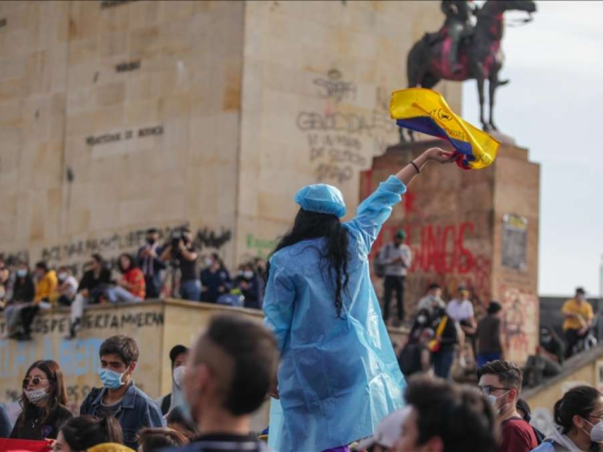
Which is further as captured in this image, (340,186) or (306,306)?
(340,186)

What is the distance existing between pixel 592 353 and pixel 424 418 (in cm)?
1686

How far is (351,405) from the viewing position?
710 centimetres

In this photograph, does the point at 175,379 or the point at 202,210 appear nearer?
the point at 175,379

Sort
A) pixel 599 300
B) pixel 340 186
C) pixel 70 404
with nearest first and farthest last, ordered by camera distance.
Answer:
pixel 70 404
pixel 340 186
pixel 599 300

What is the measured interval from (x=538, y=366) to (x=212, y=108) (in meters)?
9.31

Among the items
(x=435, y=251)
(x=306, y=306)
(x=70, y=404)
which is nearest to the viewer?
(x=306, y=306)

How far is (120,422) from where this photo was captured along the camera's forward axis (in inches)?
321

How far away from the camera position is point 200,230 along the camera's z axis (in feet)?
85.2

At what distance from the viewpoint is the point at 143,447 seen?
6.46 meters

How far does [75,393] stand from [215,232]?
6.54 meters

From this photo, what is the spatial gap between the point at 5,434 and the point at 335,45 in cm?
1934

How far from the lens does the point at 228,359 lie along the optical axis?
4086mm

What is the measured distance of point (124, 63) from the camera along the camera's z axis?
93.3ft

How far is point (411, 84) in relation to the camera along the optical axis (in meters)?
24.6

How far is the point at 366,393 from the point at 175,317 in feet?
38.2

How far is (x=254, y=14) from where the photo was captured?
2644 centimetres

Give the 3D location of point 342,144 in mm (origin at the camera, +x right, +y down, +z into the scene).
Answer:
(803, -1593, 27584)

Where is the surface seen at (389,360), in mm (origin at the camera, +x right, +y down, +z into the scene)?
(458, 700, 7352)

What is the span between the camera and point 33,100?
30.6m

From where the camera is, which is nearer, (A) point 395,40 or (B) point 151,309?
(B) point 151,309

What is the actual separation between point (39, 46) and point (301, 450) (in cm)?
2482

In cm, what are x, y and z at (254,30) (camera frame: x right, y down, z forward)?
(-88, -364, 2639)
